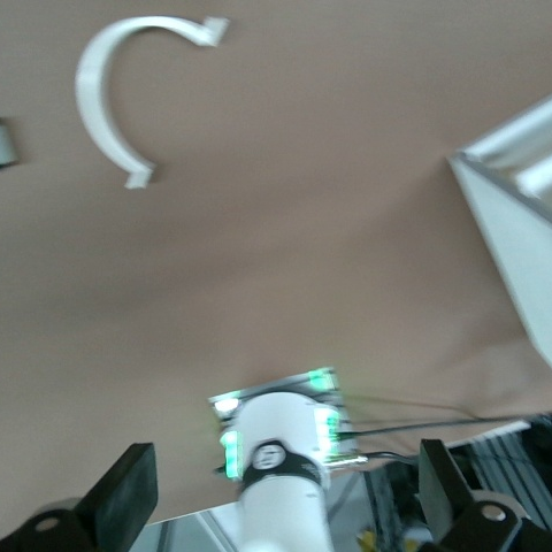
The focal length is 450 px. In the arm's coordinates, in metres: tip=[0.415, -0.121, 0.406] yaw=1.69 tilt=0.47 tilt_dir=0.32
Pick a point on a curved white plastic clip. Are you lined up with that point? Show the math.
Curved white plastic clip: at (93, 68)
Going straight down, the gripper lands at: (272, 150)
Error right in the image ≈ -0.171 m
Error up in the image ≈ 0.094 m
Image right, in the arm's axes = (cos(yaw), sin(yaw)) = (cos(1.69), sin(1.69)) = (-0.119, 0.993)
Image up, in the arm's axes = (-sin(yaw), cos(yaw)) = (-0.993, -0.119)
Move = error right × image right + error up × image up = -0.171 × (-0.119, 0.993) + 0.094 × (-0.993, -0.119) = (-0.073, -0.181) m
New position = tip + move = (0.415, -0.121) + (-0.073, -0.181) = (0.342, -0.302) m
Length of the move = √((-0.073)² + (-0.181)²) = 0.195 m
Lined up (within 0.02 m)? 0.195 ≥ 0.02, so no
